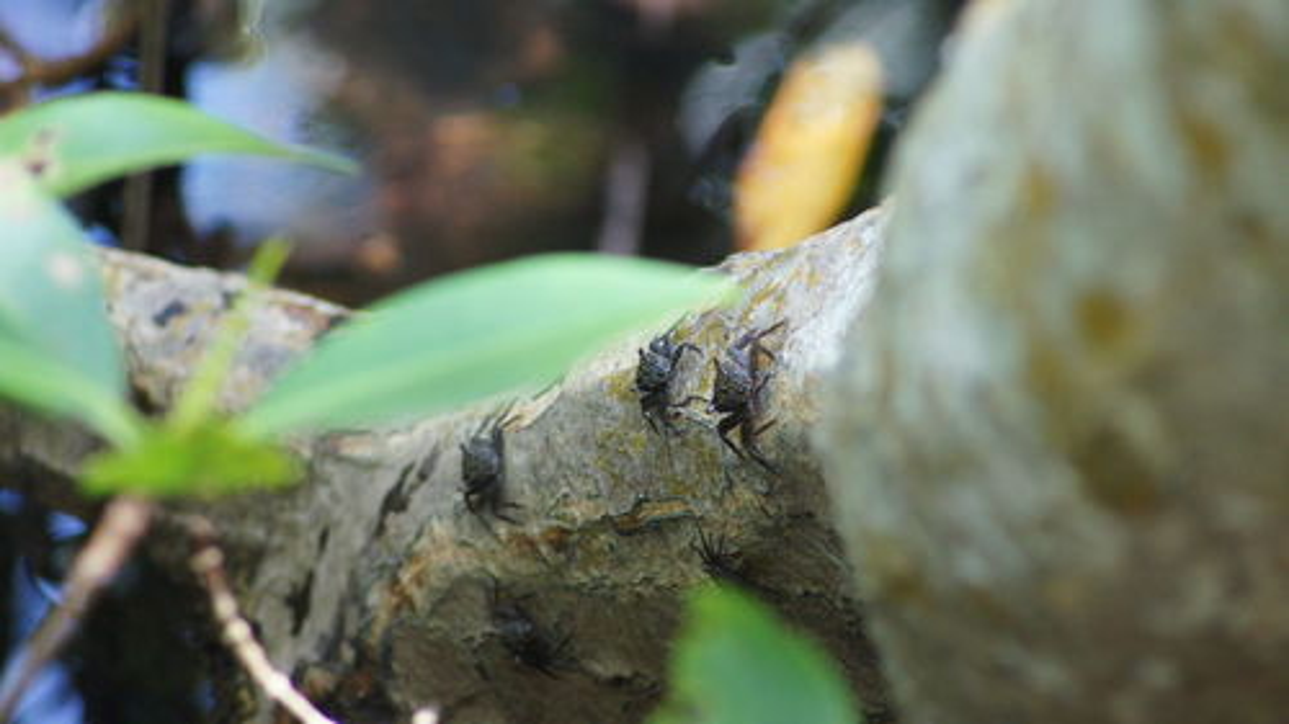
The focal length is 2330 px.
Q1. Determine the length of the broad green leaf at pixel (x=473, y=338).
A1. Approximately 10.0 centimetres.

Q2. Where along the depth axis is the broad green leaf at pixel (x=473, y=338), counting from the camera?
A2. Approximately 47.5 centimetres.

